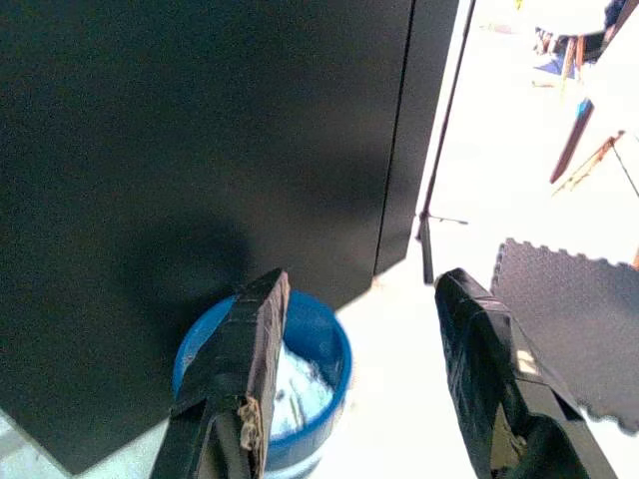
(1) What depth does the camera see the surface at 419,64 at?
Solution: 777 mm
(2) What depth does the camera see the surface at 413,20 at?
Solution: 701 mm
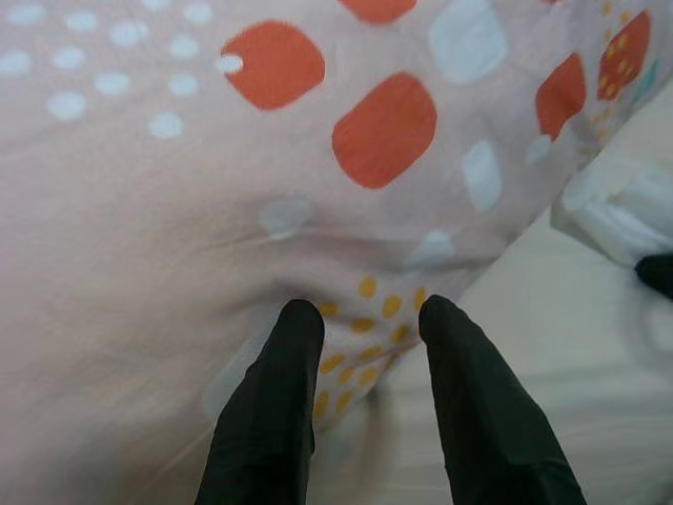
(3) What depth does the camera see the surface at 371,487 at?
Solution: 205 mm
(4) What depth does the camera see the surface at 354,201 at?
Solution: 110 mm
